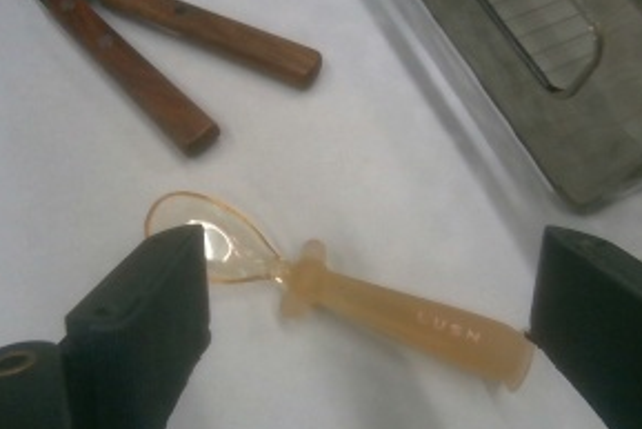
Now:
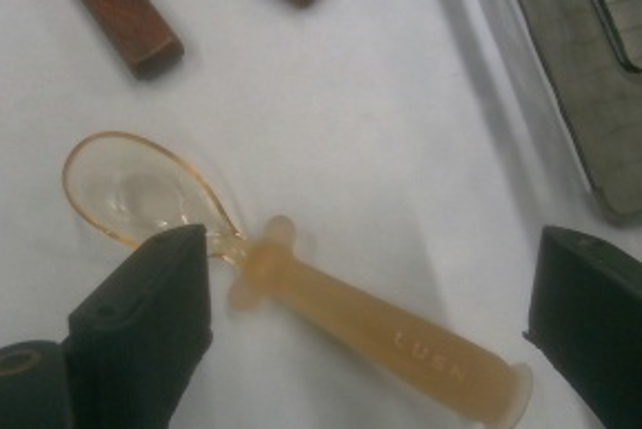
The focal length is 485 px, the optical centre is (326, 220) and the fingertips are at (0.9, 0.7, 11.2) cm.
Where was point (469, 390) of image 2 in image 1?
[485, 350]
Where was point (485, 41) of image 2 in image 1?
[447, 93]
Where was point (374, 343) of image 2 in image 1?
[400, 325]
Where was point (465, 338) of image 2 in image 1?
[475, 313]
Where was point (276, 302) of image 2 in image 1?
[319, 308]
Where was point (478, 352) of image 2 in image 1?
[488, 321]
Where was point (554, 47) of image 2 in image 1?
[500, 90]
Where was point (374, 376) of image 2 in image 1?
[405, 359]
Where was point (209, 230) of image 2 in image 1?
[258, 258]
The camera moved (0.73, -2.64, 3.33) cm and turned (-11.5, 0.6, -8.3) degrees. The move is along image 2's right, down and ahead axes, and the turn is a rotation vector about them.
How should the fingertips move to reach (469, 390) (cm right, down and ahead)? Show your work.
Same point in image 1: (485, 350)
Lens distortion: small
Corrected for the turn = (485, 350) rotated by (11.5, -0.6, 8.3) degrees = (461, 270)
Parallax in y = 270 - 390 = -120 px
Pixels from centre = 270 - 220 = 50 px
Depth = (focal length * move down - pixels from centre * move ahead) / parallax = (485 * (-2.64) - 50 * 3.33) / (-120) = (-1280.4 - 166.5) / (-120) = -1446.9 / (-120) = 12.1 cm
Right of the camera = (x - centre x) * depth / focal length = (469 - 326) * 12.1 / 485 = 3.6 cm
Down from the camera = (y - centre y) * depth / focal length = (390 - 220) * 12.1 / 485 = 4.2 cm
Offset = (right, down, depth) - fingertips = (3.6, 4.2, 12.1) - (0.9, 0.7, 11.2) = (2.7, 3.5, 0.9) cm
Is that point where the fingertips would close? no
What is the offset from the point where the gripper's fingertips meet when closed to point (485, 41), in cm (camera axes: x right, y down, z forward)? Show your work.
Same point in image 1: (447, 93)
Lens distortion: small
Corrected for the turn = (447, 93) rotated by (11.5, -0.6, 8.3) degrees = (476, 3)
Parallax in y = 3 - 41 = -38 px
Pixels from centre = 3 - 220 = -217 px
Depth = (focal length * move down - pixels from centre * move ahead) / parallax = (485 * (-2.64) - (-217) * 3.33) / (-38) = (-1280.4 - (-722.61)) / (-38) = -557.79 / (-38) = 14.7 cm
Right of the camera = (x - centre x) * depth / focal length = (485 - 326) * 14.7 / 485 = 4.8 cm
Down from the camera = (y - centre y) * depth / focal length = (41 - 220) * 14.7 / 485 = -5.4 cm
Offset = (right, down, depth) - fingertips = (4.8, -5.4, 14.7) - (0.9, 0.7, 11.2) = (3.9, -6.1, 3.5) cm
Is that point where the fingertips would close? no
